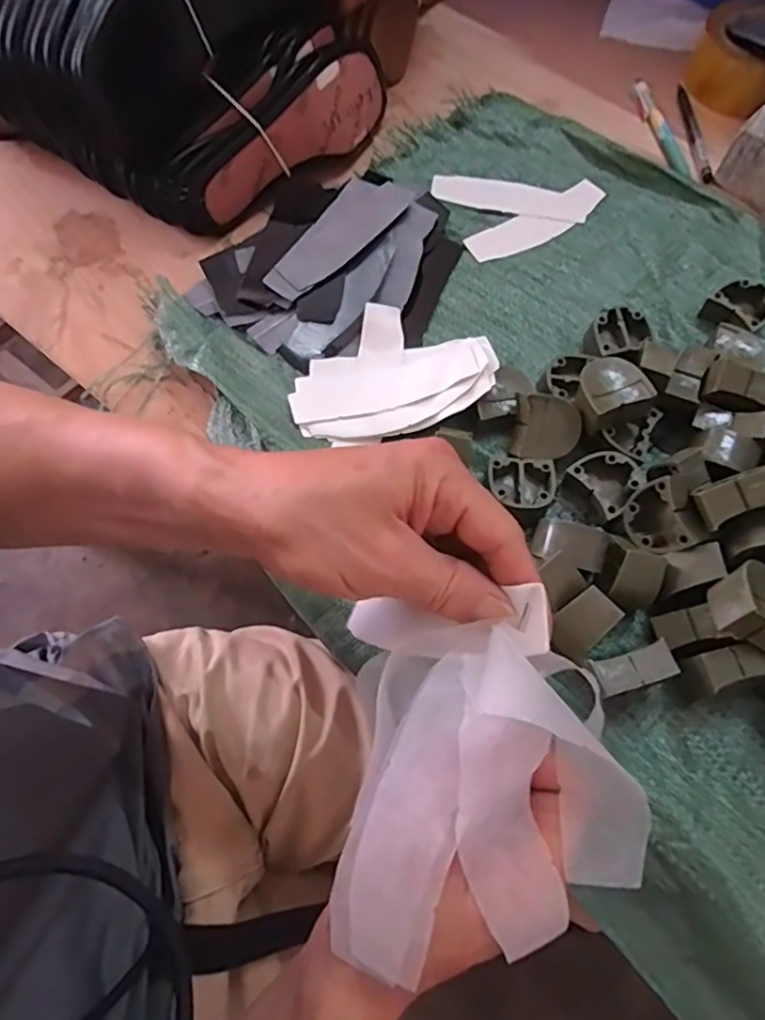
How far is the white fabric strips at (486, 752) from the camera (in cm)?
22.3
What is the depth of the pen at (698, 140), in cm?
55.6
